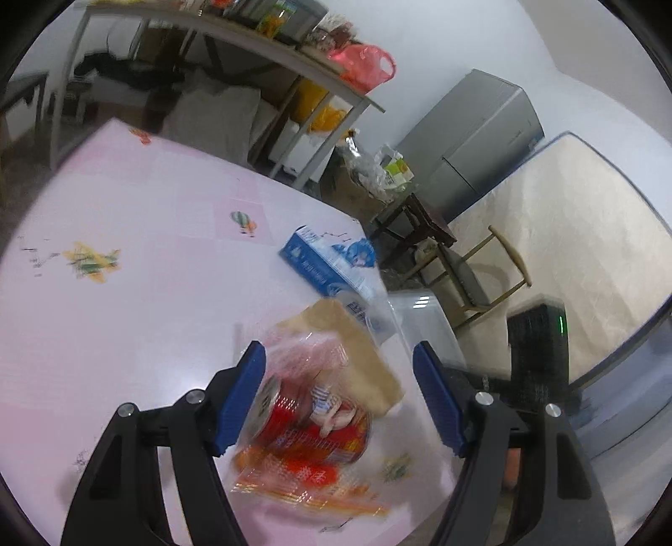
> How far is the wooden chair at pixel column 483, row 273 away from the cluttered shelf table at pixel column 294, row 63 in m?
1.59
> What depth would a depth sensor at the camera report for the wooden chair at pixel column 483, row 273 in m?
1.53
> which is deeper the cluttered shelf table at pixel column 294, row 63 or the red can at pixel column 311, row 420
cluttered shelf table
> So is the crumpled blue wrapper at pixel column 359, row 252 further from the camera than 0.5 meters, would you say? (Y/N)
N.
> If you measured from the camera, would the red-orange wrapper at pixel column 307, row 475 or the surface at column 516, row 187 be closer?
red-orange wrapper at pixel column 307, row 475
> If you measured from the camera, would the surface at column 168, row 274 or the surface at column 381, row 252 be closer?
surface at column 168, row 274
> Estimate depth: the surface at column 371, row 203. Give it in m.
1.54
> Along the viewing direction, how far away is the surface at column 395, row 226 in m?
1.79
